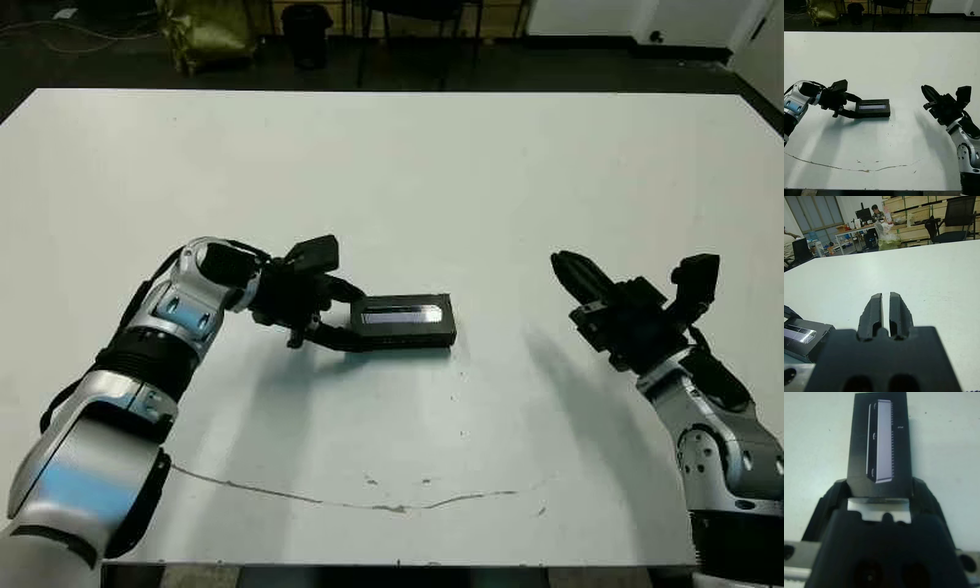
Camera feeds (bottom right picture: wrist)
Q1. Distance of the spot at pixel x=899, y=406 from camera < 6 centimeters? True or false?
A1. false

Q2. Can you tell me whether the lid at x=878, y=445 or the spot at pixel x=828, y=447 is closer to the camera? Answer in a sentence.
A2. From the camera's viewpoint, the closer of the lid at x=878, y=445 and the spot at pixel x=828, y=447 is the lid at x=878, y=445.

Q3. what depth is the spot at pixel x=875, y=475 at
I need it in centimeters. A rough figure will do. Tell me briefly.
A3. The depth of the spot at pixel x=875, y=475 is 10 centimeters.

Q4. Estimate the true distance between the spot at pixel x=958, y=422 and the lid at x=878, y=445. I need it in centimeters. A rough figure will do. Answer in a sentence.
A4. The 3D distance between the spot at pixel x=958, y=422 and the lid at x=878, y=445 comes to 11 centimeters.

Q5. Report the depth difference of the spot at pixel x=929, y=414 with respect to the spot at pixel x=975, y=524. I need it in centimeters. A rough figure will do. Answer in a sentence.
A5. The distance from the camera to the spot at pixel x=929, y=414 minus the distance to the spot at pixel x=975, y=524 comes out to 4 centimeters.

